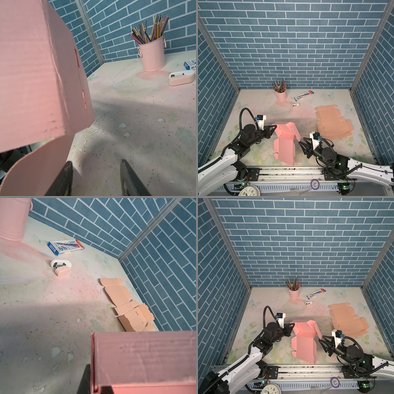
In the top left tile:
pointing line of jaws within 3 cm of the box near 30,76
No.

